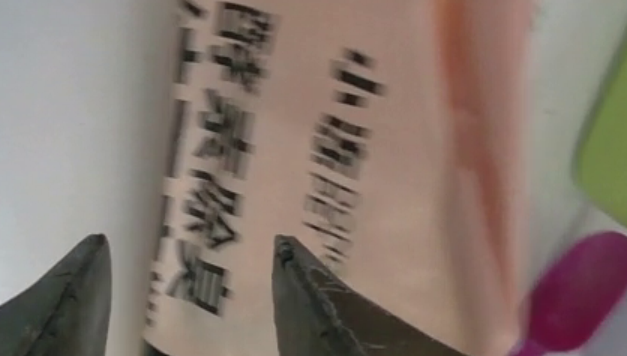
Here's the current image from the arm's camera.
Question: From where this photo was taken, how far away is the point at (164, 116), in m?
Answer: 0.234 metres

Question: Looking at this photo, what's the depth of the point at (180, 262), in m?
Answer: 0.221 metres

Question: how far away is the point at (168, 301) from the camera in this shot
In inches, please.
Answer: 8.9 inches

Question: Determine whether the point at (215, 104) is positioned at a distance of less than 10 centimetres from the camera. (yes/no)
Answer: no

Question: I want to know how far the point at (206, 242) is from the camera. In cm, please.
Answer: 21.9 centimetres

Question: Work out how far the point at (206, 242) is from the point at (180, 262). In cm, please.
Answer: 1.2 centimetres

